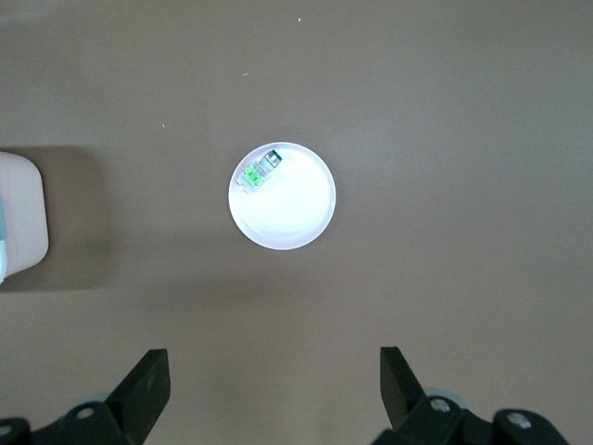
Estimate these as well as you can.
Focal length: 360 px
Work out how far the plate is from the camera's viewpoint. The range from the camera to the plate is 63.4 cm.
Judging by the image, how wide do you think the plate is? The estimated width of the plate is 18.3 cm.
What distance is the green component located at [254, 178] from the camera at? From where the picture was taken, the green component located at [254, 178] is about 60.0 cm away.
